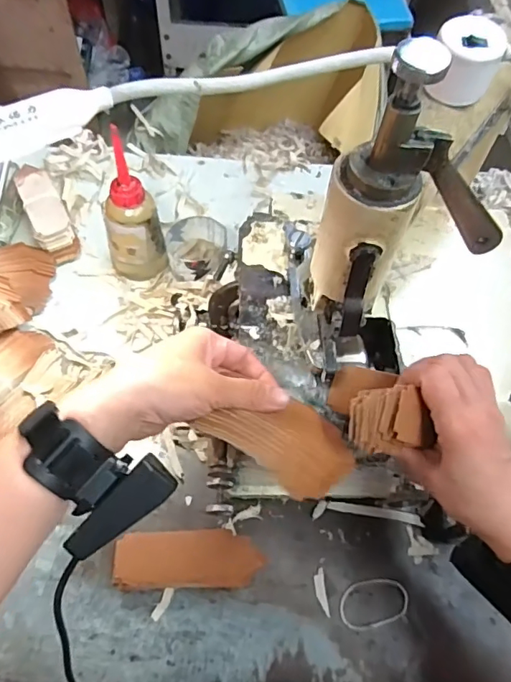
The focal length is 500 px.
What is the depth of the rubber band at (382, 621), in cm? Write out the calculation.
Edges: (338, 605), (408, 605)
Real size ≈ 6.1 cm
Apparent size = 408 − 338 = 70 px
Depth = focal length × real size ÷ apparent size = 500 × 6.1 ÷ 70 = 43.6 cm
